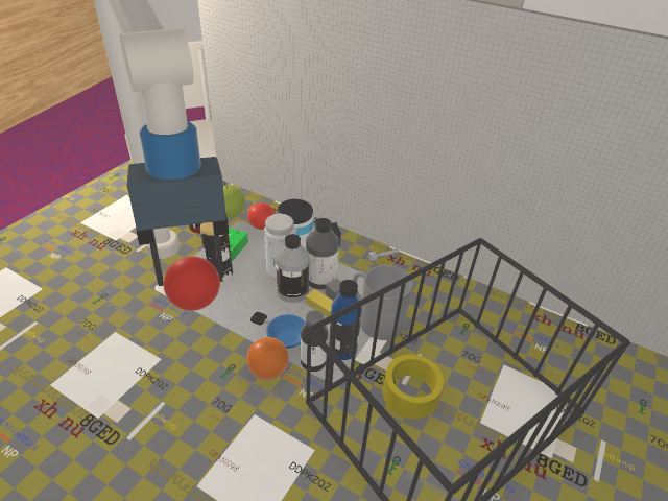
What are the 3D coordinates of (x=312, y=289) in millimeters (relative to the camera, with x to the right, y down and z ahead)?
(-45, 82, 1065)

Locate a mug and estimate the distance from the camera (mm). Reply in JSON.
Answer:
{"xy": [389, 306], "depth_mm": 909}

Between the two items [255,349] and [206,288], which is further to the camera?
[255,349]

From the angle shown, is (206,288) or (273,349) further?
(273,349)

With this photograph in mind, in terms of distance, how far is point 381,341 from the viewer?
38.12 inches

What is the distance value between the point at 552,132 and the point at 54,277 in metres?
1.119

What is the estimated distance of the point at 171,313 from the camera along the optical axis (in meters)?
0.997

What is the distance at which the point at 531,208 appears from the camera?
49.70 inches

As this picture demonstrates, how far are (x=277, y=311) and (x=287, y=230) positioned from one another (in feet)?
0.537

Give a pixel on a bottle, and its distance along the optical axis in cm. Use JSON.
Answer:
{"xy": [292, 270], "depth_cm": 97.7}

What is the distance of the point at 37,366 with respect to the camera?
89.0 cm

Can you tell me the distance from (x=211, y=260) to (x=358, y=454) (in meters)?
0.474

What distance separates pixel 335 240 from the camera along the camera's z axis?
3.318 feet

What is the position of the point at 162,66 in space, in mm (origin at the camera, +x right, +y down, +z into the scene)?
(-165, -177, 488)

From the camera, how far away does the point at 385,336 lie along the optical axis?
0.964m

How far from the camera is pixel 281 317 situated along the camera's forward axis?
0.973 metres

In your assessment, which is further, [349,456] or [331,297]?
[331,297]

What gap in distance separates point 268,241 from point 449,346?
0.407 metres

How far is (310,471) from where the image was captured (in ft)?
2.530
